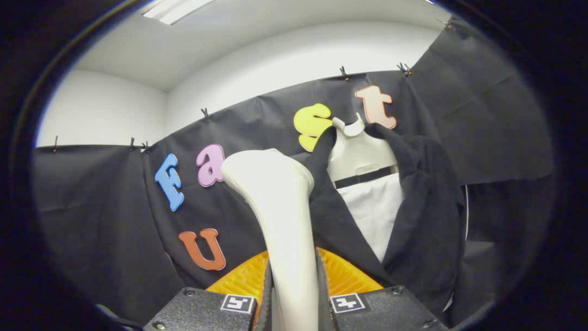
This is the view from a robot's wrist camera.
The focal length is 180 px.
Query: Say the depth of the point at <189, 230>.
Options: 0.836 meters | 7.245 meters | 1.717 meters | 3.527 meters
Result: 0.836 meters
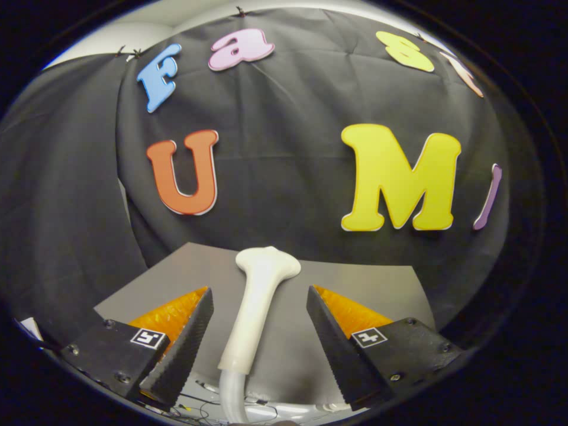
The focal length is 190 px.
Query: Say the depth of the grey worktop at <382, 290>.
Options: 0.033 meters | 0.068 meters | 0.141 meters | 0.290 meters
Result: 0.290 meters
